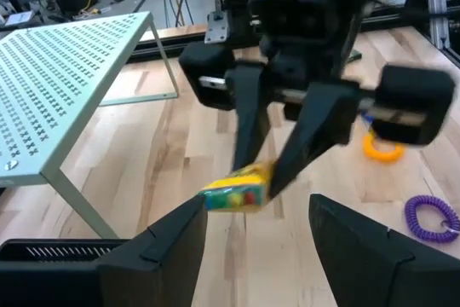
Input: sideways move needed to align with the black basket at 19,250? A rough figure will do. Use a full sentence.
Output: The arm's lateral step to align the jaws with the black basket at 19,250 is 9 in to the left.
Input: If the hand keeps moving straight where it points, how far until the fingertips are level with the black basket at 19,250? A rough figure will do. Use a full sentence.
Output: The forward distance from the fingertips along the approach axis to the black basket at 19,250 is 5 in.
Input: camera view, up or down, to get the fingers pointed at the black basket at 19,250
Use a full sentence.
Output: Seen from the hand camera, aiming at the black basket at 19,250 calls for a shift down.
